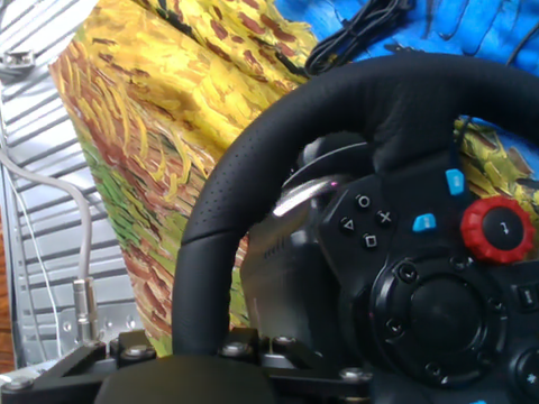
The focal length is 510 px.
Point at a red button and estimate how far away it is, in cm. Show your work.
Position in the image: (489, 254)
Edge pixels: (497, 196), (497, 264)
Size in pixels = 264 - 196 = 68 px
Actual size ≈ 3.5 cm
Depth = focal length × actual size / size in pixels = 510 × 3.5 / 68 = 26.2 cm
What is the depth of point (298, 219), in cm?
32.5
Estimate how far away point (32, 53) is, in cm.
81.0
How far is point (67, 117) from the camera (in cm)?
75.1
